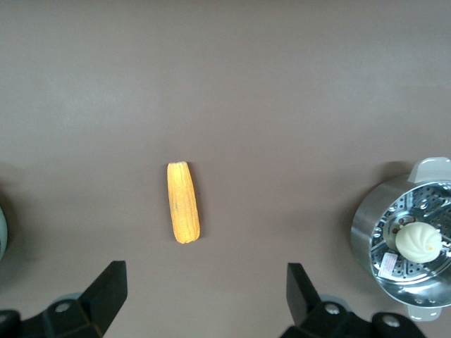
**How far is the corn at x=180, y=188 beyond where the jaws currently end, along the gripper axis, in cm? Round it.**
33

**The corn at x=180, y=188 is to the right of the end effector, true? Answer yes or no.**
no

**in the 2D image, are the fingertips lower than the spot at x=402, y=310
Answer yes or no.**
no

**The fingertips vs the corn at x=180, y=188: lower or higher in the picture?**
lower

